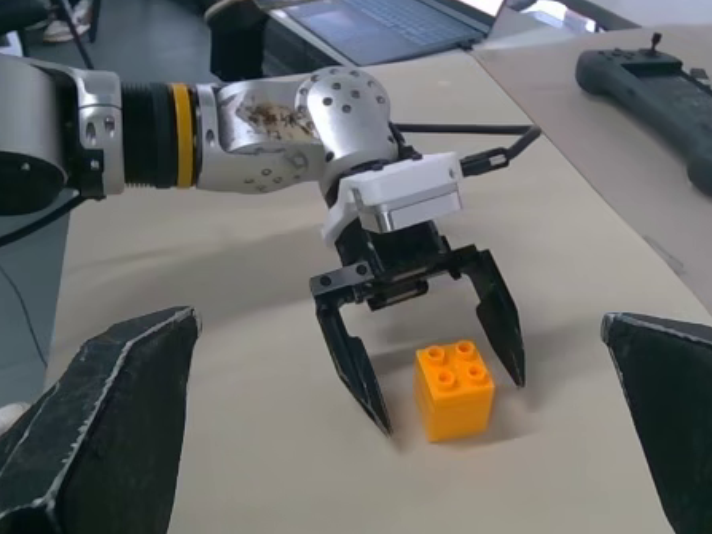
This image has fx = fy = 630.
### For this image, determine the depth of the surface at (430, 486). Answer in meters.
Approximately 0.299 m.

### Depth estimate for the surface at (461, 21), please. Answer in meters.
Approximately 1.080 m.

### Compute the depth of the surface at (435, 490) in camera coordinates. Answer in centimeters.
Approximately 29.8 cm.

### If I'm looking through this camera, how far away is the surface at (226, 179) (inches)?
Approximately 13.9 in.

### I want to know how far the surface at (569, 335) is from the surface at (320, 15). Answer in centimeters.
Approximately 90.5 cm.

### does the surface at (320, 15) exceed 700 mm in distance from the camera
Yes.

